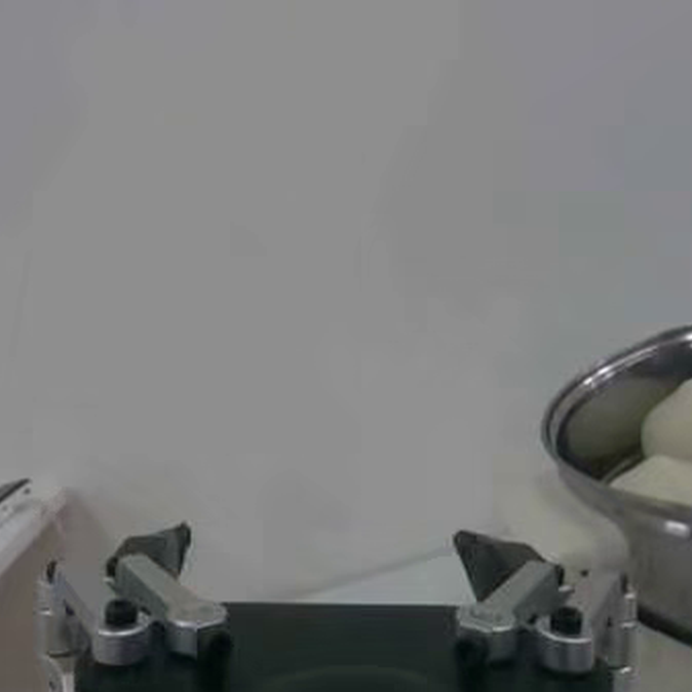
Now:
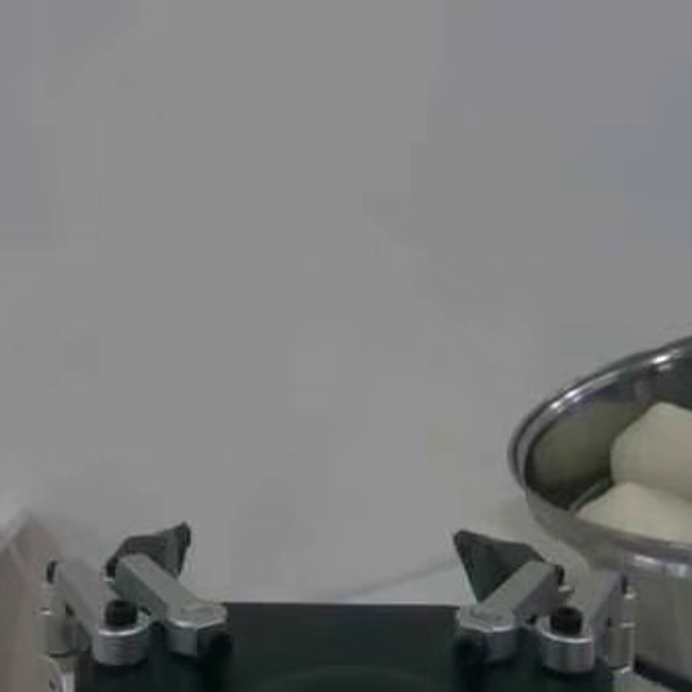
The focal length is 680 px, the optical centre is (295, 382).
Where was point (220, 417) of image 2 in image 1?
[255, 396]
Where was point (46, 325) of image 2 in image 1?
[86, 307]
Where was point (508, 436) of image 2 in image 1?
[540, 411]
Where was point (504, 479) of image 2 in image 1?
[536, 453]
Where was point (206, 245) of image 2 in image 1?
[240, 227]
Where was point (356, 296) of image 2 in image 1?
[388, 276]
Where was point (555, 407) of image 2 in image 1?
[588, 383]
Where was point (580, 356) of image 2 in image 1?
[611, 334]
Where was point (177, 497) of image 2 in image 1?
[213, 474]
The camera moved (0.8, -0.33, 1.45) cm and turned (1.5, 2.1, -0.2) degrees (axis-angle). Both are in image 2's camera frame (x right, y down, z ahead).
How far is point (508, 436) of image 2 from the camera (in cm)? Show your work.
Match in image 1: (540, 411)
Lens distortion: small
Corrected for the turn = (540, 411) rotated by (-1.5, -2.1, 0.2) degrees = (512, 429)
Parallax in y = 429 − 436 = -7 px, too small to triangulate
Depth ≈ 66.6 cm
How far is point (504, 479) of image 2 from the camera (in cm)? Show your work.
Match in image 1: (536, 453)
Lens distortion: small
Corrected for the turn = (536, 453) rotated by (-1.5, -2.1, 0.2) degrees = (509, 471)
Parallax in y = 471 − 479 = -8 px, too small to triangulate
Depth ≈ 67.4 cm
